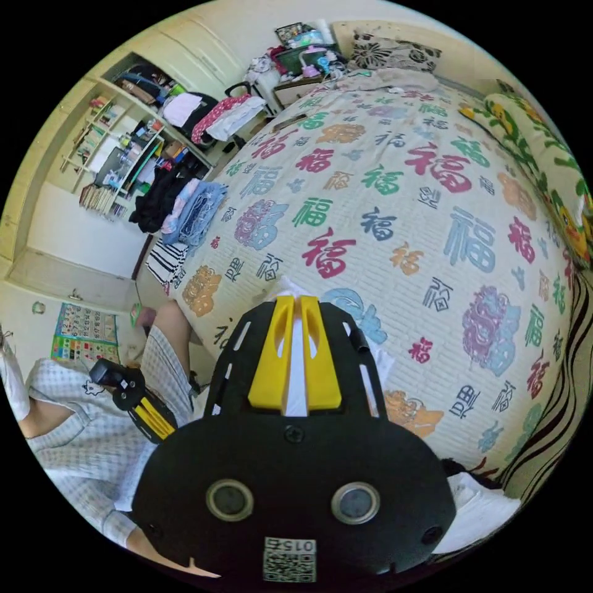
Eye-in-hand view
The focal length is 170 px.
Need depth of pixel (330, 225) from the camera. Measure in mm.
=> I'd estimate 325mm.
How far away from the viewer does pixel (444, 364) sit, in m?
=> About 0.20m from the camera.
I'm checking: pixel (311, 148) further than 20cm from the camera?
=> Yes
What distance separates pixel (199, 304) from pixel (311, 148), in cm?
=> The distance is about 56cm.
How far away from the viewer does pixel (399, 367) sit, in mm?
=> It's about 235mm away.
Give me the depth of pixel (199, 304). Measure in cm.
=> Maybe 44cm.
